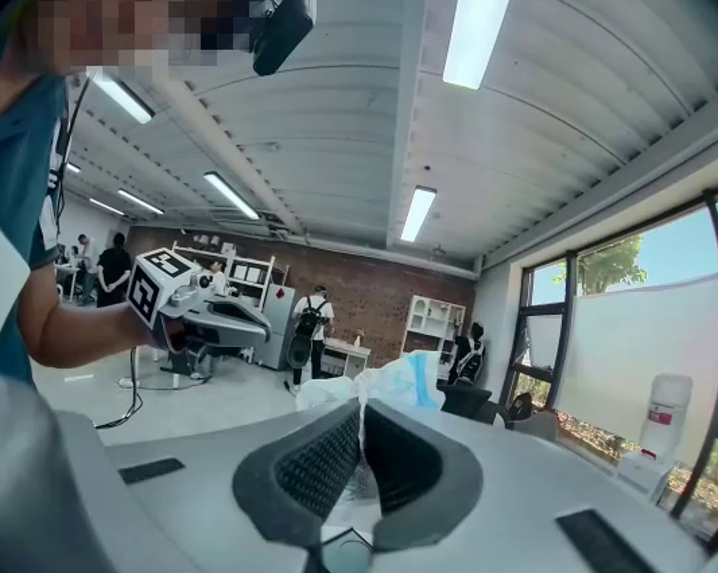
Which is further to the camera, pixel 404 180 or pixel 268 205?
pixel 268 205

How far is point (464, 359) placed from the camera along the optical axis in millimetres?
3135

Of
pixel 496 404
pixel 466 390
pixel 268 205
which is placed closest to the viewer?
pixel 466 390

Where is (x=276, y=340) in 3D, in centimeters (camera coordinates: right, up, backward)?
(-173.3, -113.6, -399.8)

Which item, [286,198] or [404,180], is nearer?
[404,180]

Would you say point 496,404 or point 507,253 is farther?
point 507,253

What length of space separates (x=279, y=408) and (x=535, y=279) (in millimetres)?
4676

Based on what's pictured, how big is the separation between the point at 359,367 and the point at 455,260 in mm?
3383

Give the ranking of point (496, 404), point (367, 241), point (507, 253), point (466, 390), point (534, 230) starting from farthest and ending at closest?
point (367, 241), point (507, 253), point (534, 230), point (496, 404), point (466, 390)

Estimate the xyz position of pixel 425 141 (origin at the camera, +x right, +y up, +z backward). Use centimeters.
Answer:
(68.3, 153.2, -183.4)

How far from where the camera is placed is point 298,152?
241.4 centimetres

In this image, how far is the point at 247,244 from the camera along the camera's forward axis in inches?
210.78

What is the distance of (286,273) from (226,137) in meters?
3.31

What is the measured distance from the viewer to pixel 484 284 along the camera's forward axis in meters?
4.14

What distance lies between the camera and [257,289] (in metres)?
4.51

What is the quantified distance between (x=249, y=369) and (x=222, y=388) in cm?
111.5

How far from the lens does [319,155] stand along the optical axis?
7.921 feet

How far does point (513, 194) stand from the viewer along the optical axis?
2080 millimetres

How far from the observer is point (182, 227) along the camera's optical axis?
5380mm

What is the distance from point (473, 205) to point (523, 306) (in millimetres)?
2049

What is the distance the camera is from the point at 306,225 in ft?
15.79

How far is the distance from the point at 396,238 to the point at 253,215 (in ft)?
9.79

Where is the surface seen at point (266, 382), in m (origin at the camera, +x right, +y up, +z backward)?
(-1.661, -1.695, -3.192)
